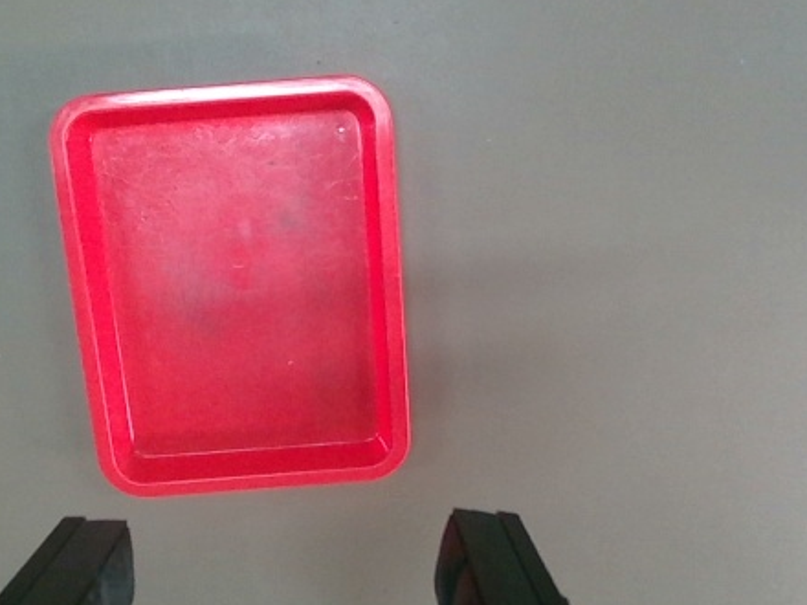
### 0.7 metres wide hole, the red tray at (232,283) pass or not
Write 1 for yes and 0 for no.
1

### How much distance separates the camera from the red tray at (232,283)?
About 0.595 metres

